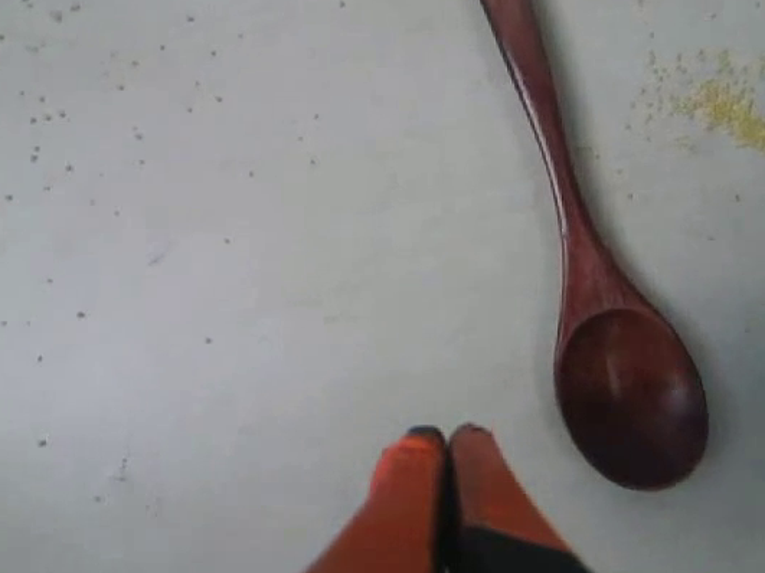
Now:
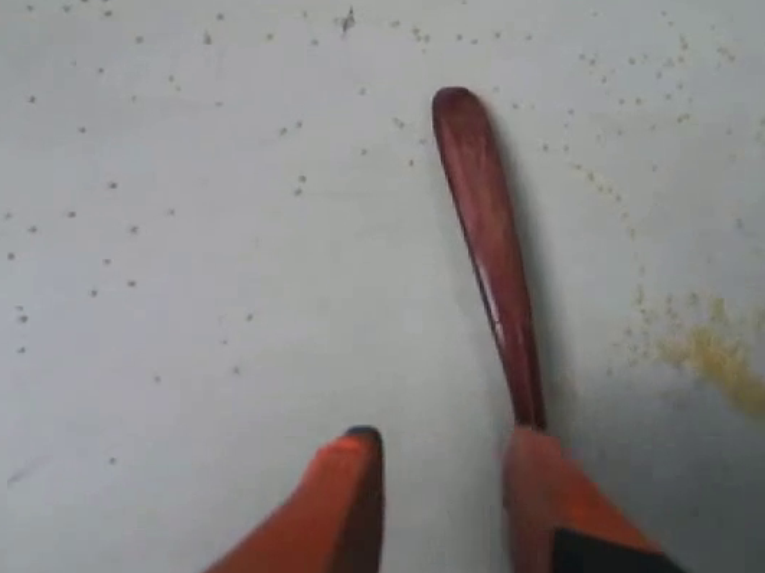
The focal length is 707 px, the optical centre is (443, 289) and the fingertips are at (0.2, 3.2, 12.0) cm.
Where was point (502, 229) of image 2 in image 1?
[519, 9]
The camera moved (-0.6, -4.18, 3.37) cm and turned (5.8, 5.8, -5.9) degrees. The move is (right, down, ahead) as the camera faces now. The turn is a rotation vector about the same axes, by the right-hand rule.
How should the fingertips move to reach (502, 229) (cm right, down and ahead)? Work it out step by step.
Same point in image 1: (519, 9)
Lens distortion: small
With the camera's turn undone = (519, 9) rotated by (-5.8, -5.8, 5.9) degrees = (469, 96)
Parallax in y = 96 - 229 = -133 px
Pixels from centre = 96 - 289 = -193 px
Depth = (focal length * move down - pixels from centre * move ahead) / parallax = (707 * (-4.18) - (-193) * 3.37) / (-133) = (-2955.26 - (-650.41)) / (-133) = -2304.85 / (-133) = 17.3 cm
Right of the camera = (x - centre x) * depth / focal length = (502 - 443) * 17.3 / 707 = 1.4 cm
Down from the camera = (y - centre y) * depth / focal length = (229 - 289) * 17.3 / 707 = -1.5 cm
Offset = (right, down, depth) - fingertips = (1.4, -1.5, 17.3) - (0.2, 3.2, 12.0) = (1.2, -4.7, 5.3) cm
Would closing now pinch that exact spot? no
